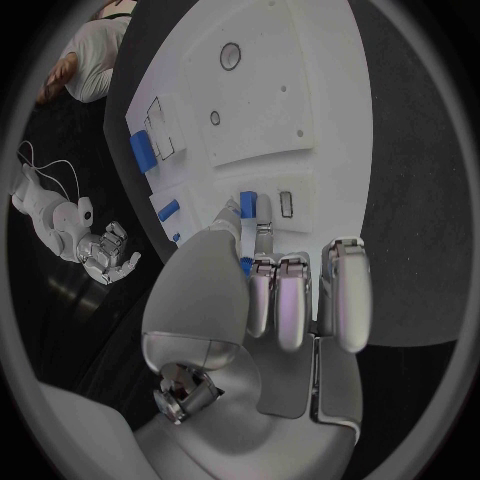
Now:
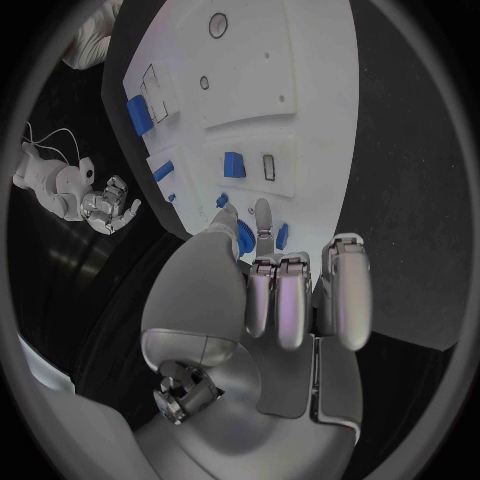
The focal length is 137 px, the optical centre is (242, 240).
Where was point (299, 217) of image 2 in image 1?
[317, 251]
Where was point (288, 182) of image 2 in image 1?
[307, 218]
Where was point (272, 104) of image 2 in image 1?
[290, 139]
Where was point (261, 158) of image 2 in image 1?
[278, 195]
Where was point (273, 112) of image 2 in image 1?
[291, 147]
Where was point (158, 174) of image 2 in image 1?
[162, 214]
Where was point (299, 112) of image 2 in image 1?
[317, 146]
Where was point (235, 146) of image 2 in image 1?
[249, 184]
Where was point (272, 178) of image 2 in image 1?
[289, 215]
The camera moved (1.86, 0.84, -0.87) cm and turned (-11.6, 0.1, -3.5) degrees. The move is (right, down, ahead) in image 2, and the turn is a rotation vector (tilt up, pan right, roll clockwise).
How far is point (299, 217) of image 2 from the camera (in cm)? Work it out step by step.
Same point in image 1: (317, 251)
Lens distortion: too large to triangulate
Depth by eye ≈ 15.3 cm
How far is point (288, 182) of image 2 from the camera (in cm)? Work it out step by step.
Same point in image 1: (307, 218)
Lens distortion: too large to triangulate
Depth by eye ≈ 12.8 cm
